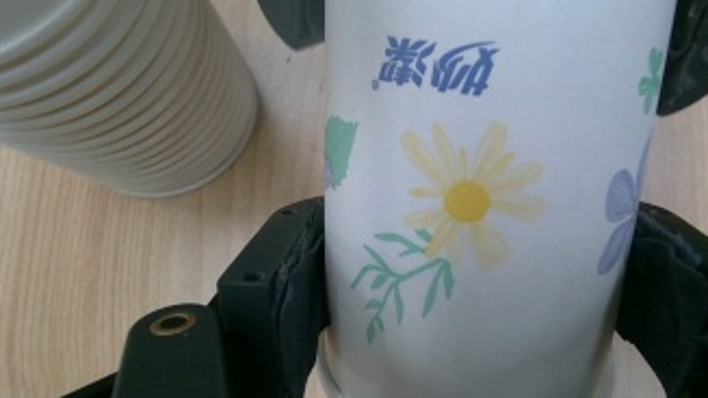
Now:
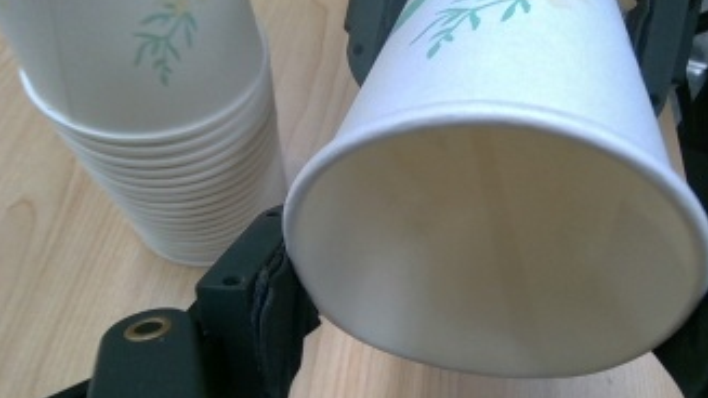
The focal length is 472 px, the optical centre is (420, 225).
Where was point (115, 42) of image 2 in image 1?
out of view
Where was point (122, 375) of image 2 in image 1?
on the gripper
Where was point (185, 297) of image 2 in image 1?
[154, 236]
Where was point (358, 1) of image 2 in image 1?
moved
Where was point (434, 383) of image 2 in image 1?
hidden
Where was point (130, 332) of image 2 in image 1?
on the gripper
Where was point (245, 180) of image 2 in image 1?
[167, 94]
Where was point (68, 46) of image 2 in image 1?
out of view
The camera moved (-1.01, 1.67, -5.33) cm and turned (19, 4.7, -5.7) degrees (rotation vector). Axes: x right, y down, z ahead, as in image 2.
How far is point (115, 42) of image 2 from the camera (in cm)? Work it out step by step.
Match in image 1: out of view, so can't triangulate
Depth ≈ 11.3 cm
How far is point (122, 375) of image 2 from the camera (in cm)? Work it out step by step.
Match in image 1: it moves with the camera, so can't triangulate
Depth ≈ 6.0 cm
